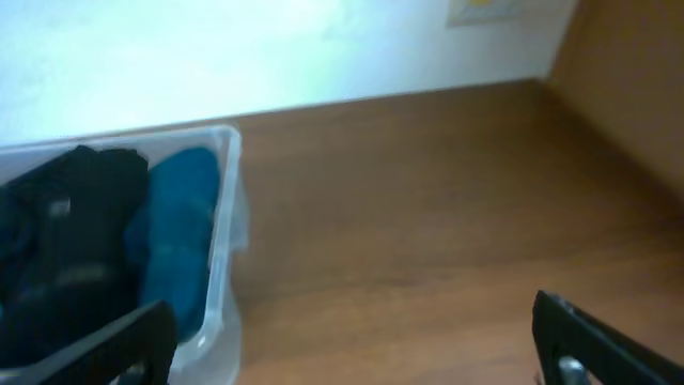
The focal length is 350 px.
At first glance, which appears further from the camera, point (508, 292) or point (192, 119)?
point (192, 119)

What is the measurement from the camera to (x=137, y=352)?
0.079 metres

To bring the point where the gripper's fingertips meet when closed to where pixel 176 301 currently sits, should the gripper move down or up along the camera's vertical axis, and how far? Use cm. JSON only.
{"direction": "down", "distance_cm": 5.6}

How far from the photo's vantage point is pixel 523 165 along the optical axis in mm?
556

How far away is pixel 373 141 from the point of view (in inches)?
24.20

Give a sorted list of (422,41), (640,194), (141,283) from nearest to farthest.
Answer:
(141,283) → (640,194) → (422,41)

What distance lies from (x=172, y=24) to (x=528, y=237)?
0.628 meters

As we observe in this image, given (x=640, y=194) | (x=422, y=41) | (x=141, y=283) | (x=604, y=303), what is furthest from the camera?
(x=422, y=41)

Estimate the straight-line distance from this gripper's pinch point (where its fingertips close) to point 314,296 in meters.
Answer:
0.330

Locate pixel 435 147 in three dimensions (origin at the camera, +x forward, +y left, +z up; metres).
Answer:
(0.598, -0.167, 0.076)

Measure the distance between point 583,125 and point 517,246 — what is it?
0.335 m

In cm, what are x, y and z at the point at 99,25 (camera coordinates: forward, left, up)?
(54.1, 37.7, 26.2)

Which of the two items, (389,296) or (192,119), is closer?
(389,296)

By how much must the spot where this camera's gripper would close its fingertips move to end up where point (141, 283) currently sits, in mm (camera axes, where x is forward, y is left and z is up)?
(211, 175, -48)

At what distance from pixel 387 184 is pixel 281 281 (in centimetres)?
22.0

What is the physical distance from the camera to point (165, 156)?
435 mm

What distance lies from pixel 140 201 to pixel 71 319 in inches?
4.69

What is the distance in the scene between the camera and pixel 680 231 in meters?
0.456

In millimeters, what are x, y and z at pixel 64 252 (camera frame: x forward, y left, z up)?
(301, 241, -54)

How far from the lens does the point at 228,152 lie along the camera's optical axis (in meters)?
0.426

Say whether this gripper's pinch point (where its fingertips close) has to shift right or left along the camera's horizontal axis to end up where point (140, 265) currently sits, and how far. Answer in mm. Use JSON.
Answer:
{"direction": "left", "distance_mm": 180}

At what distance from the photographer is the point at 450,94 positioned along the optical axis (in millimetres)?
716

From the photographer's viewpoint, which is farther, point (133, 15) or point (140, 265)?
point (133, 15)

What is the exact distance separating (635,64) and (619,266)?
344 millimetres

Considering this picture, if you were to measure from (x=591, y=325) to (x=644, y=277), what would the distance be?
0.469 m

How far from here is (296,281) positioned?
0.426 metres

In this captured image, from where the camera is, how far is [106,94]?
2.018ft
